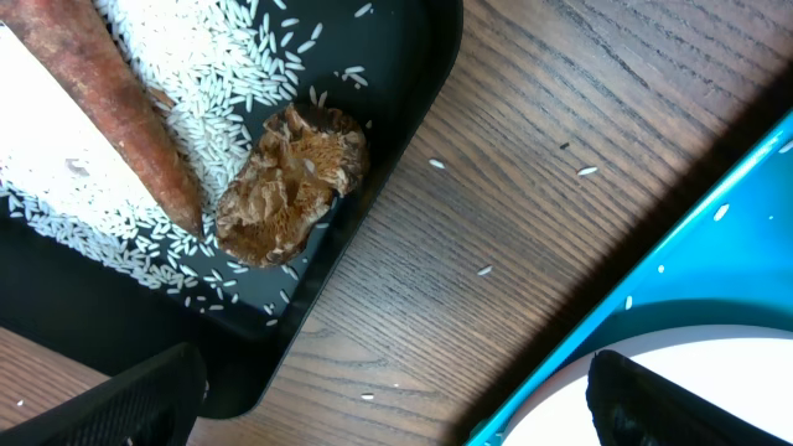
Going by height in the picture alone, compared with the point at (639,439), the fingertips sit higher.
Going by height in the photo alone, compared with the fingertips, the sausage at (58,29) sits higher.
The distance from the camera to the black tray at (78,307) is 0.173m.
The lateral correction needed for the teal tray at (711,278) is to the right.
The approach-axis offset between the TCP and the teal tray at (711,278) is 0.061m.
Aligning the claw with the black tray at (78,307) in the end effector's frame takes 0.138m to the left and 0.036m down.
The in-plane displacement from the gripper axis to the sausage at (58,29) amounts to 0.107m to the left and 0.072m up.
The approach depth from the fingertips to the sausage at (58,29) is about 0.070m.
